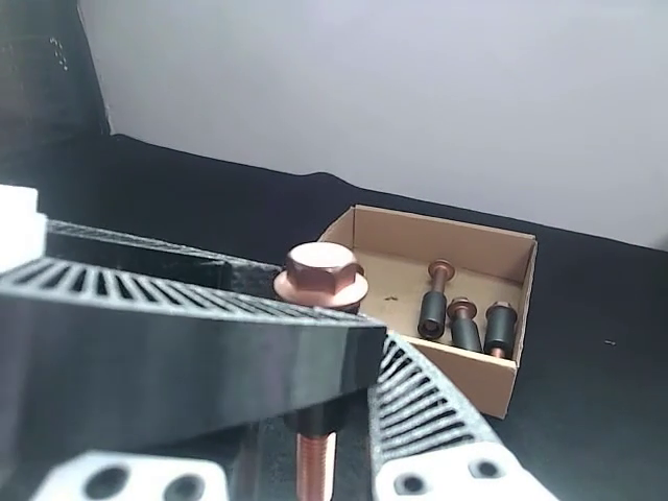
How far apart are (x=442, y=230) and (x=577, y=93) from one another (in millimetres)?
168

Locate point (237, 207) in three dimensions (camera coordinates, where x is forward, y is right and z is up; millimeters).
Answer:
(507, -99, 39)

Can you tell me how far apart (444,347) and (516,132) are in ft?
0.862

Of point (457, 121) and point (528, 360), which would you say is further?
point (457, 121)

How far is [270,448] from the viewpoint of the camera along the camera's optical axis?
26.3cm

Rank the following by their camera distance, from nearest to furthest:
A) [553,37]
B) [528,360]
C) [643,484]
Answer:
1. [643,484]
2. [528,360]
3. [553,37]

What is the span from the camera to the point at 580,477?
24.4cm

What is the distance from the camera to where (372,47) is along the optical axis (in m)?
0.468

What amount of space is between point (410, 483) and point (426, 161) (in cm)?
44.8

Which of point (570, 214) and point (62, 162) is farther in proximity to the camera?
point (62, 162)

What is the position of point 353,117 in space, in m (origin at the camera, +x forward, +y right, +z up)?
(0.512, 0.025, 0.136)

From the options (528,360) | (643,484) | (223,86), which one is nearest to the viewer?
(643,484)

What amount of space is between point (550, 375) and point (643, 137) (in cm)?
23.0

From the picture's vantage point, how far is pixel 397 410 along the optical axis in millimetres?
94

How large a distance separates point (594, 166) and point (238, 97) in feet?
1.284

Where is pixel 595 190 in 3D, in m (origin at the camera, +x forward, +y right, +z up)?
(0.434, 0.242, 0.048)

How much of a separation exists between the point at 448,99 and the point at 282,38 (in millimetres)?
191

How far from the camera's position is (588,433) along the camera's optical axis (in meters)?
0.267

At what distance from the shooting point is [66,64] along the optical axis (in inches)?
25.00

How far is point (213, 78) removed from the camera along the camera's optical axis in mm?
578

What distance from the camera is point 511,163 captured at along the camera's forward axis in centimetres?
45.8

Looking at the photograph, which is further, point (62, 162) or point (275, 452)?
point (62, 162)

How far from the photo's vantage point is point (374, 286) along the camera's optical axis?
0.381 meters
